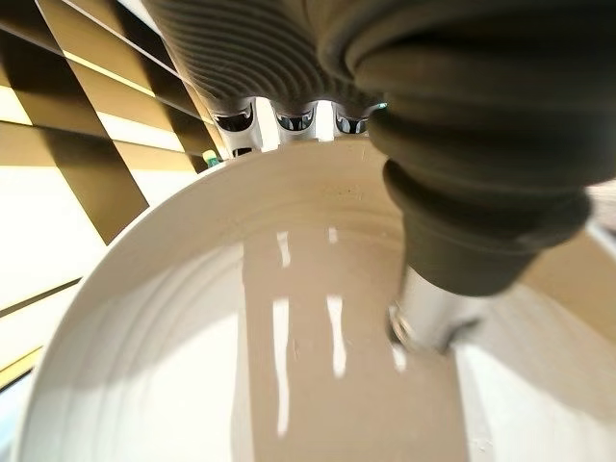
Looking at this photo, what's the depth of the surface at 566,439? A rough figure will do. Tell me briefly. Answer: 9 cm or so.
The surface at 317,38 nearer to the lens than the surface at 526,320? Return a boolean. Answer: true
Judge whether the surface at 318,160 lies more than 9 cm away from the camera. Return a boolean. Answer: true
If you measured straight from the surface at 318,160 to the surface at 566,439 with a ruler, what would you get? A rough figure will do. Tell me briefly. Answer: Best guess: 13 cm.
